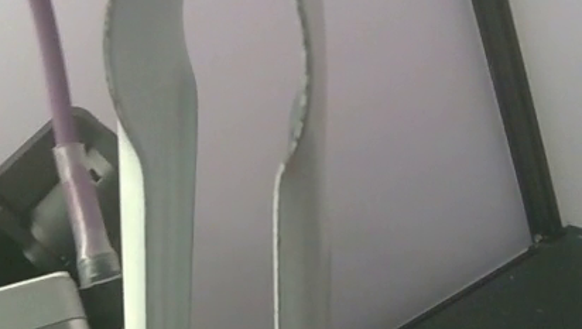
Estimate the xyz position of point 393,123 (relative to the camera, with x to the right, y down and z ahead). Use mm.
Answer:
(120, -49, 753)

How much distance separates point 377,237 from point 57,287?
0.624 metres

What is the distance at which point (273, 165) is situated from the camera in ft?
2.270

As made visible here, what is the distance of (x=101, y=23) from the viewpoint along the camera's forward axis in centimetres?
58.6

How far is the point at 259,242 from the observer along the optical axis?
698mm

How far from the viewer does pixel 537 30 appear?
742 millimetres

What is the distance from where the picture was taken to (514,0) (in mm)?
751

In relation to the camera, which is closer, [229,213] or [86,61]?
[86,61]

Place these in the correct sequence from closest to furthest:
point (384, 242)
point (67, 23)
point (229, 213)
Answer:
point (67, 23)
point (229, 213)
point (384, 242)

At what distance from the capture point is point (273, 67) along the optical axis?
0.675m

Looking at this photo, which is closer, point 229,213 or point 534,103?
point 229,213

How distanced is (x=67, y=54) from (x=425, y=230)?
484mm

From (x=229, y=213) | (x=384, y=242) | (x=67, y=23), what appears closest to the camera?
(x=67, y=23)

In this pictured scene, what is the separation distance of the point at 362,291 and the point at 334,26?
322 millimetres

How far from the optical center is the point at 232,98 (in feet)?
2.163

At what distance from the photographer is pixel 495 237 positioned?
0.847 m

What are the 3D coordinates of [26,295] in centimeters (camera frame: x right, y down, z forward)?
(-7.5, 3.7, 16.6)

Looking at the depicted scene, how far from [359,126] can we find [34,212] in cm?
52.7

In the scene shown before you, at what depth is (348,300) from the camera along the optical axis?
0.761 metres

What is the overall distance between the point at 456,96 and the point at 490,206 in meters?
0.157

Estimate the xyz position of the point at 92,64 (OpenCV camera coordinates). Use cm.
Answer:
(-19.8, -10.0, 58.9)

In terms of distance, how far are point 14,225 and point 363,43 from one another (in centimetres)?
54.6

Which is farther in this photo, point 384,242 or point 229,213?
point 384,242
